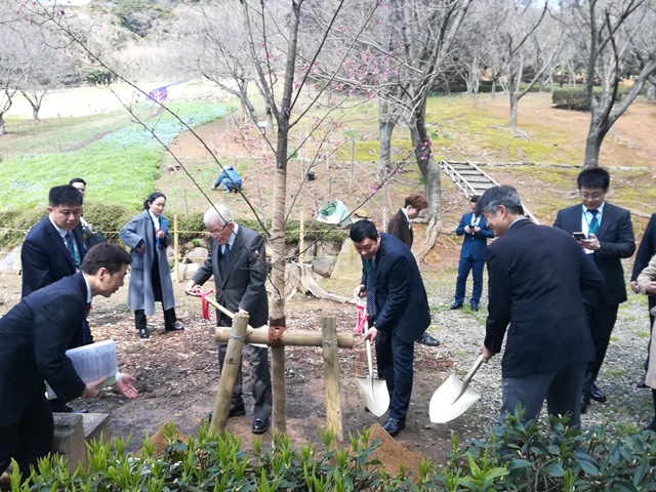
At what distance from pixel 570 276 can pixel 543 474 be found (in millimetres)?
1269

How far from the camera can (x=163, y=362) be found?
230 inches

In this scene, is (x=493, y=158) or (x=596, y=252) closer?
(x=596, y=252)

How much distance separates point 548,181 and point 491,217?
14.1 metres

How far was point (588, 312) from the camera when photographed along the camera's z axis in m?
4.30

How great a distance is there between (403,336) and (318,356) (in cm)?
216

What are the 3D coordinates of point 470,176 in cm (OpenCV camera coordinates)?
(430, -208, 1598)

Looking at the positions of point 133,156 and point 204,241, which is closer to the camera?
point 204,241

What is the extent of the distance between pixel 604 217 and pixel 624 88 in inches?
1345

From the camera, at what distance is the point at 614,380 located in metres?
5.35

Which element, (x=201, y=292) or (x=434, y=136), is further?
(x=434, y=136)

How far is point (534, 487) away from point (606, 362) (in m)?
4.50

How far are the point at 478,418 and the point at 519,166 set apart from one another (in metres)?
14.6

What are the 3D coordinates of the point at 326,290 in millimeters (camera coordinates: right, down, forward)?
(-28, 825, 9828)

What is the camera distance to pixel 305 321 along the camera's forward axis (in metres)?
7.56

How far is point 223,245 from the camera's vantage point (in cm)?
421

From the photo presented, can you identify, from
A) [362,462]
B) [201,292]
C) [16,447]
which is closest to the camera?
[362,462]

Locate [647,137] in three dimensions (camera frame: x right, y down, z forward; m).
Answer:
(14.25, -4.83, 23.70)

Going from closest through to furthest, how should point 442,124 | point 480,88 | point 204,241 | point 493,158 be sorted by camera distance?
point 204,241
point 493,158
point 442,124
point 480,88

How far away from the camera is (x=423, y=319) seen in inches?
162

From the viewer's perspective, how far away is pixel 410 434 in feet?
14.0

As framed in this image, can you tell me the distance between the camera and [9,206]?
1429cm

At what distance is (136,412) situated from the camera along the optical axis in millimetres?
4668
